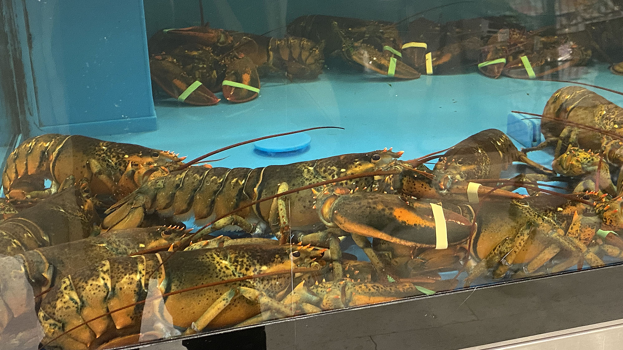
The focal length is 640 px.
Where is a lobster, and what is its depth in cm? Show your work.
Pixel: (241, 189)
Endpoints: (107, 211), (401, 154)
Apparent size = √((401 - 107)² + (211 - 154)²) = 299 px
True size ≈ 29.0 cm
Depth = focal length · true size / apparent size = 640 · 29.0 / 299 = 62.1 cm
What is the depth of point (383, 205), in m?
0.613
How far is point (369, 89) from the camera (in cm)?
59.0
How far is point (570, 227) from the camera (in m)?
0.665
